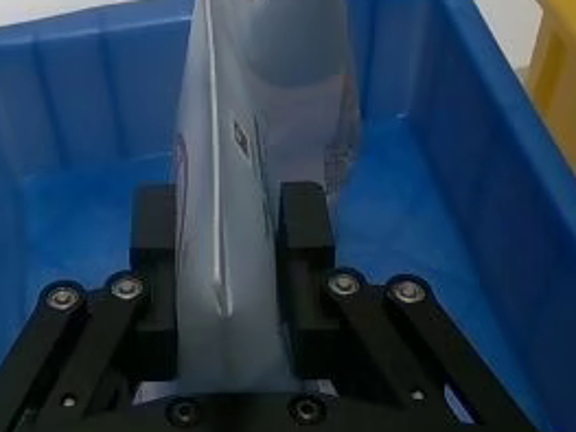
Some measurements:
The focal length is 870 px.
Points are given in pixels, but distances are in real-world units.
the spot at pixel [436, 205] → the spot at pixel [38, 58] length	157 millimeters
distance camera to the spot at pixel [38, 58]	297 millimeters
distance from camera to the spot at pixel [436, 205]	332 millimeters
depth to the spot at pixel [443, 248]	320 millimeters
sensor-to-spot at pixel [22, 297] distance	300 millimeters
